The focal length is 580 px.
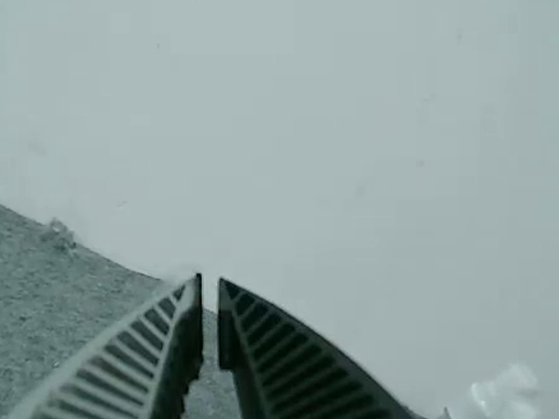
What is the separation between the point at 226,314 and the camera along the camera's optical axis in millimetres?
120

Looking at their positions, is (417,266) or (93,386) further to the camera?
(417,266)

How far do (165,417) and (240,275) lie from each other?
0.362 m

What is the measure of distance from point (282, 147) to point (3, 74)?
0.696 feet

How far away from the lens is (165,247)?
1.480 ft

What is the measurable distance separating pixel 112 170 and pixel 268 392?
365 mm

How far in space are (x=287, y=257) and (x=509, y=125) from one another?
18.4 cm

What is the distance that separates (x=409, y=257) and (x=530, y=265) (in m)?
0.085

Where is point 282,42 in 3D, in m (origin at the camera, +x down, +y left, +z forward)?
(-0.113, -0.002, 0.388)

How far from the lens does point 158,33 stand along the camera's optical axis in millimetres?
396

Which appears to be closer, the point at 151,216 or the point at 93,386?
the point at 93,386

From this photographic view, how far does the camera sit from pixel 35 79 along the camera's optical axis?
1.367 ft

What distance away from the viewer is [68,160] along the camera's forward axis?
17.10 inches

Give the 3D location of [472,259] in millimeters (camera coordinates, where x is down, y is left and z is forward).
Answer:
(37, -142, 432)

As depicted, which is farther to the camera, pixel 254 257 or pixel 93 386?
pixel 254 257

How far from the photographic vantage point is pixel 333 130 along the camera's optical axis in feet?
1.340

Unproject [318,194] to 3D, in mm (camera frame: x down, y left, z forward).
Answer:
(-11, -29, 428)

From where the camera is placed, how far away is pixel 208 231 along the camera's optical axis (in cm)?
44.6

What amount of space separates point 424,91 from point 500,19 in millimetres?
63

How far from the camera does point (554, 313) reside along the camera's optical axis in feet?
1.431

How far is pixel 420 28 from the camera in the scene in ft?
1.235
